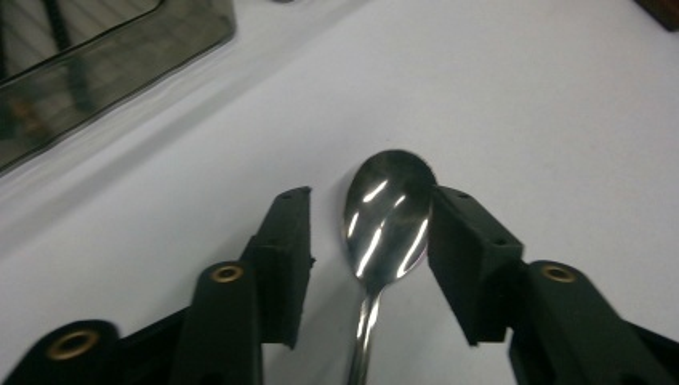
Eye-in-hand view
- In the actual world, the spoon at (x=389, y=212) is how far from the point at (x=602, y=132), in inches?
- Roughly 5.4 inches.
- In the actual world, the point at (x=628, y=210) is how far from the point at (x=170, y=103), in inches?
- Roughly 8.7 inches.
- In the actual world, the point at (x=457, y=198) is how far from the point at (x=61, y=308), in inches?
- Roughly 5.3 inches.
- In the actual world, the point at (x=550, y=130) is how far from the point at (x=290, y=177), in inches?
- Roughly 5.3 inches.
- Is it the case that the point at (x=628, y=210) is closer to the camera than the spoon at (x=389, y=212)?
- No.
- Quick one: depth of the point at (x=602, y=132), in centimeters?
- Roughly 18.3 centimeters.
